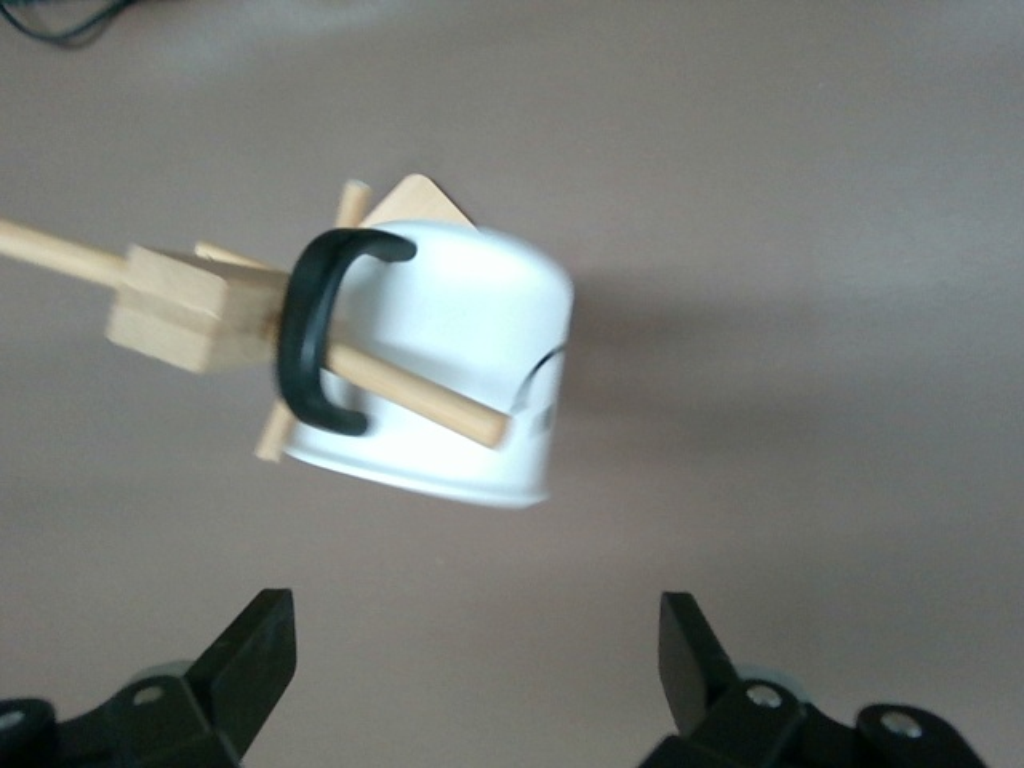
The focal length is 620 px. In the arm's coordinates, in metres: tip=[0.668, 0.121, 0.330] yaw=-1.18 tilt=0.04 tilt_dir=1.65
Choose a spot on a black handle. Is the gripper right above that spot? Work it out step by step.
Black handle: at (317, 272)
Spot straight below the gripper: (521, 437)
Gap right in the image ≈ -0.044 m
Gap up in the image ≈ 0.096 m
Image right, in the arm's axes = (cos(yaw), sin(yaw)) = (cos(-1.18), sin(-1.18)) = (0.381, -0.925)
Image up, in the arm's axes = (-sin(yaw), cos(yaw)) = (0.925, 0.381)
Move = gap right × image right + gap up × image up = -0.044 × (0.381, -0.925) + 0.096 × (0.925, 0.381) = (0.072, 0.077) m
New position = tip + move = (0.668, 0.121) + (0.072, 0.077) = (0.740, 0.198) m
Distance to move = √(0.072² + 0.077²) = 0.105 m
Lined up (within 0.02 m)? 0.105 ≥ 0.02, so no
